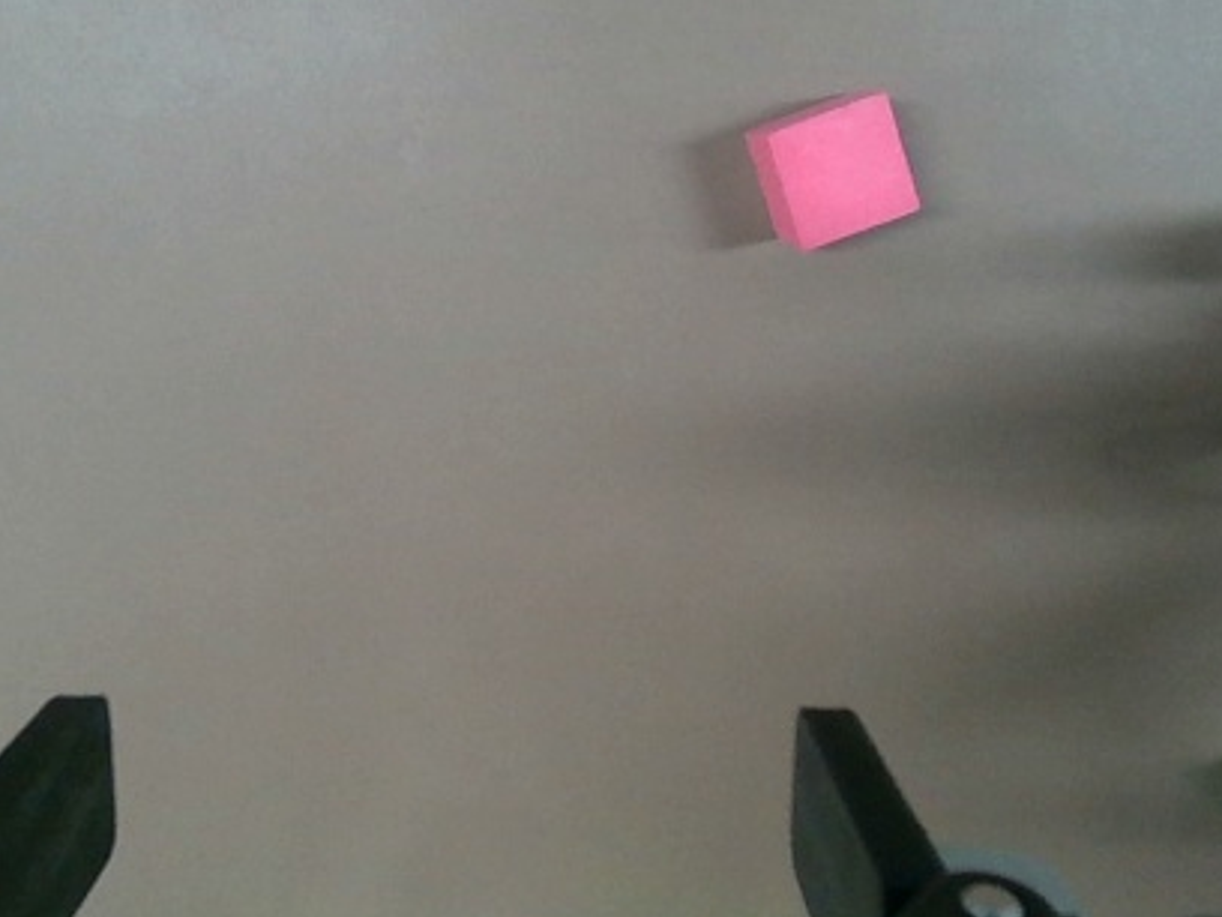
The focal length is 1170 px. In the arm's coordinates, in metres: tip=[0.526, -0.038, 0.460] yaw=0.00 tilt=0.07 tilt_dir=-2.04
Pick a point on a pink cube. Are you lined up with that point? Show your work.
Pink cube: at (834, 169)
Spot straight below the gripper: (535, 322)
Gap right in the picture: about 0.145 m
Gap up in the picture: about 0.080 m
Picture right, in the arm's axes = (cos(yaw), sin(yaw)) = (cos(0.00), sin(0.00)) = (1.000, 0.000)
Picture up, in the arm's axes = (-sin(yaw), cos(yaw)) = (0.000, 1.000)
Move = gap right * picture right + gap up * picture up = 0.145 * (1.000, 0.000) + 0.080 * (0.000, 1.000) = (0.145, 0.080) m
New position = tip + move = (0.526, -0.038) + (0.145, 0.080) = (0.671, 0.042) m
Length of the move = sqrt(0.145^2 + 0.080^2) = 0.166 m
Lined up (within 0.02 m)? 0.166 >= 0.02, so no
